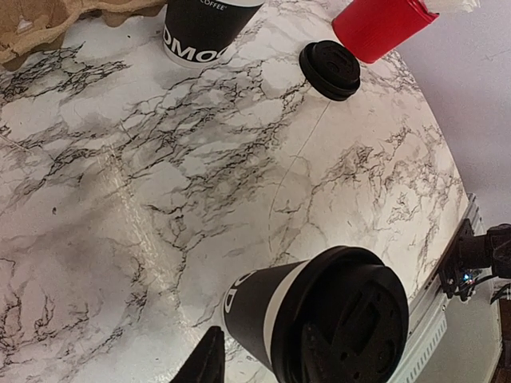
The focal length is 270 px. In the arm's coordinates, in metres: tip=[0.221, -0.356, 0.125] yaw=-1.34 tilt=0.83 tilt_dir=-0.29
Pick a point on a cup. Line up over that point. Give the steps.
Cup: at (318, 320)
Spot straight below the gripper: (191, 301)
Offset right in the image: about 0.022 m
Offset up in the image: about 0.004 m
Image right, in the arm's axes = (cos(yaw), sin(yaw)) = (cos(-1.34), sin(-1.34)) = (0.229, -0.973)
Image up, in the arm's axes = (-sin(yaw), cos(yaw)) = (0.973, 0.229)
Move = offset right * image right + offset up * image up = 0.022 * (0.229, -0.973) + 0.004 * (0.973, 0.229) = (0.009, -0.020) m
Target = tip + move = (0.221, -0.356) + (0.009, -0.020) = (0.230, -0.376) m
Length of the move = sqrt(0.009^2 + (-0.020)^2) = 0.022 m
Already lined up (within 0.02 m)? 0.022 >= 0.02, so no
